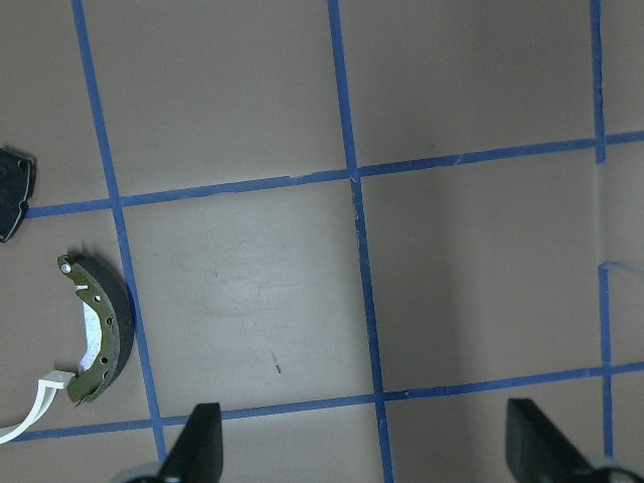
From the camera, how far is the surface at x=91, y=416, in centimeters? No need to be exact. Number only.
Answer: 50
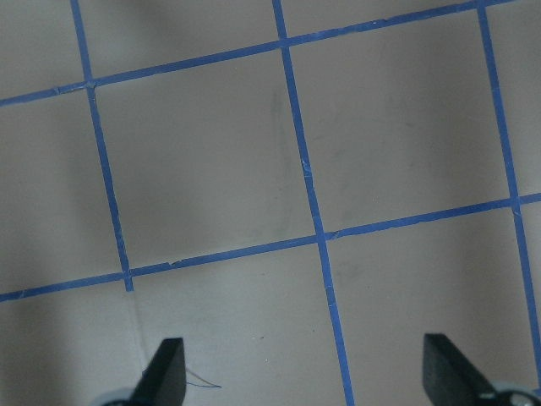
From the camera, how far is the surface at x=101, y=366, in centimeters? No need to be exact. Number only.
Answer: 50
